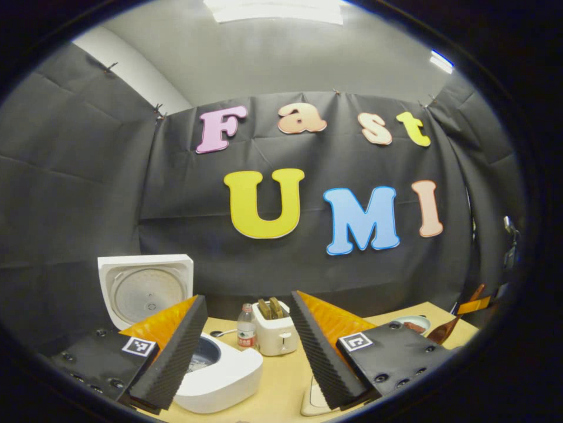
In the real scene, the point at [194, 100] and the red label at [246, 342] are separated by 347 cm, point to point.
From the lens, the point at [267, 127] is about 90 cm away.
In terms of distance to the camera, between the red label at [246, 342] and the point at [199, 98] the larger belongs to the point at [199, 98].
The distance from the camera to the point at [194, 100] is 237 cm.
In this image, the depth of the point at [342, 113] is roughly 90 cm.
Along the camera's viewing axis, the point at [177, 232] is 78 cm out.
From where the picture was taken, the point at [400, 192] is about 78 cm away.
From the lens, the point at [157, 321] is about 8 cm away.
